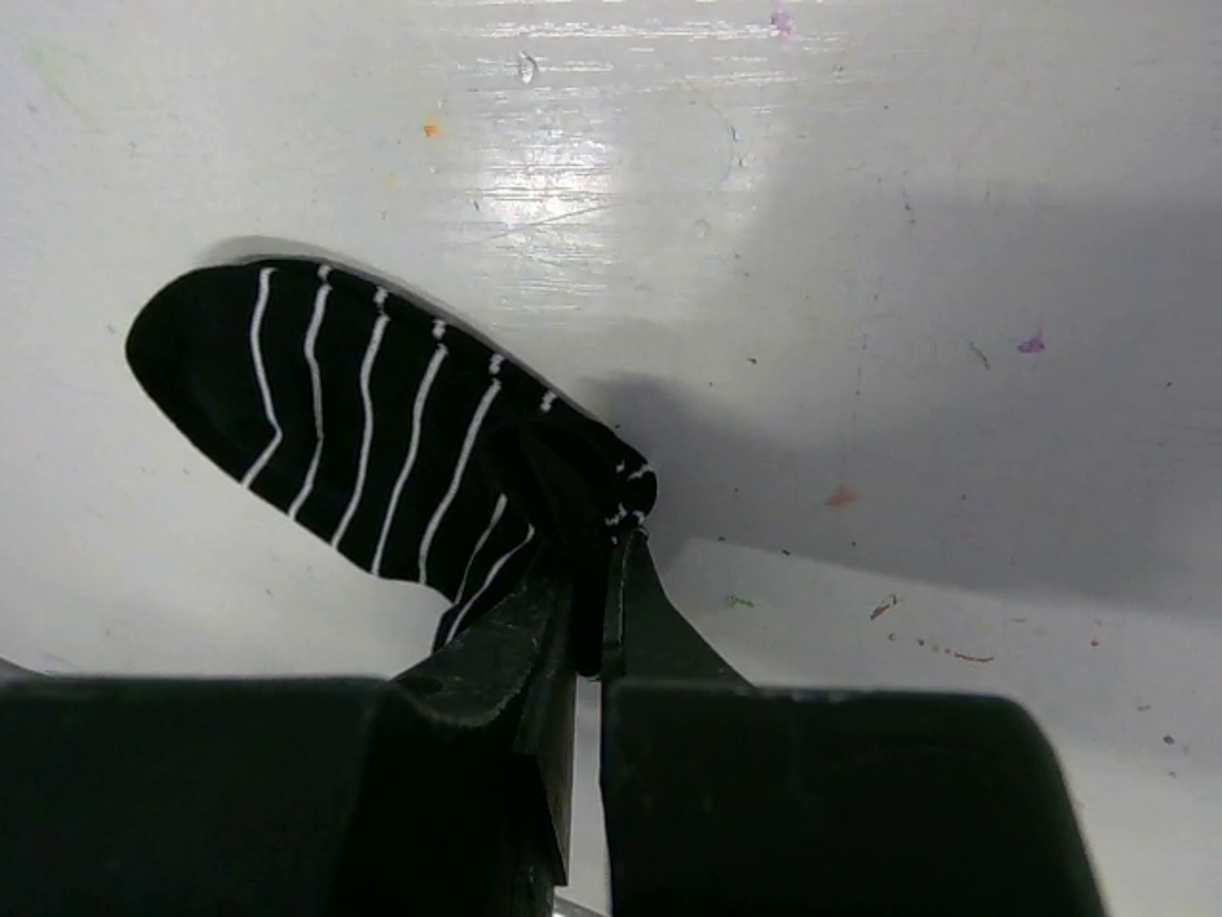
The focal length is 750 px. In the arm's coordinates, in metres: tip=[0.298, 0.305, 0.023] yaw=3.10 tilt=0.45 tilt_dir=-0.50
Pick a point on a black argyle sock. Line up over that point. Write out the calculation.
Black argyle sock: pixel (379, 425)
Where the gripper would land: (622, 513)
Gap right in the picture ≈ -0.053 m
Gap up in the picture ≈ 0.013 m
Picture right, in the arm's axes = (cos(yaw), sin(yaw)) = (cos(3.10), sin(3.10)) = (-0.999, 0.042)
Picture up, in the arm's axes = (-sin(yaw), cos(yaw)) = (-0.042, -0.999)
Move = gap right × picture right + gap up × picture up = -0.053 × (-0.999, 0.042) + 0.013 × (-0.042, -0.999) = (0.052, -0.015) m
Target = tip + move = (0.298, 0.305) + (0.052, -0.015) = (0.350, 0.290) m
Distance to move = √(0.052² + (-0.015)²) = 0.054 m
Already lined up (within 0.02 m)? 0.054 ≥ 0.02, so no
